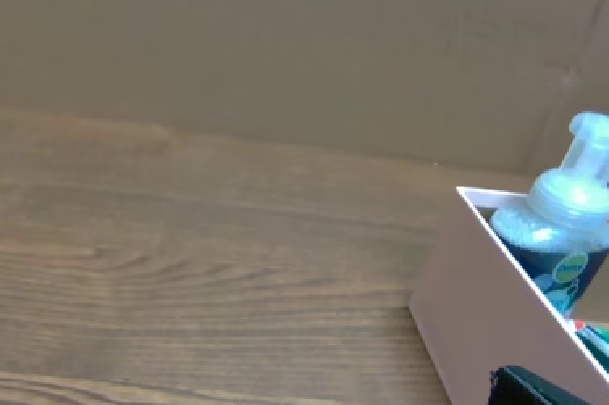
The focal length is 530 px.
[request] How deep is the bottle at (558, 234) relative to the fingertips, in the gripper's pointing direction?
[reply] 0.188 m
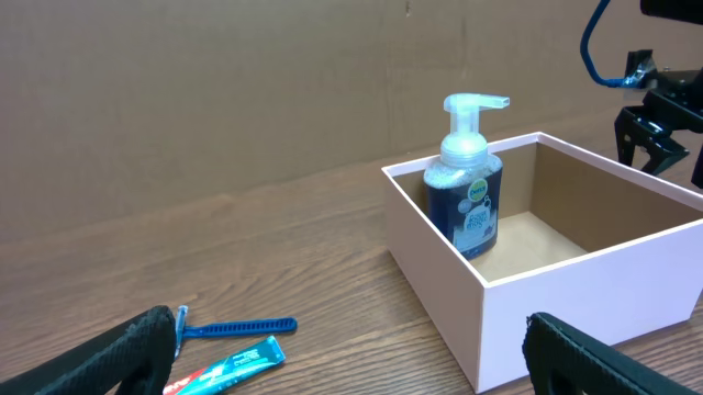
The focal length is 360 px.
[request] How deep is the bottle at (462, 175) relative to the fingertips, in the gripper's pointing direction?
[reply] 0.224 m
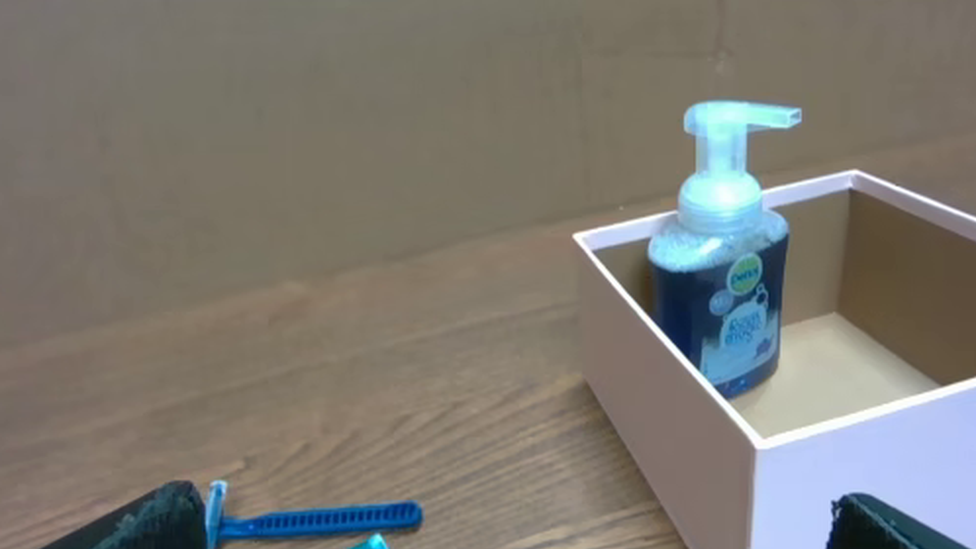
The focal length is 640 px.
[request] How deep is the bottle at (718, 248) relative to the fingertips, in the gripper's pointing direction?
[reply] 0.224 m
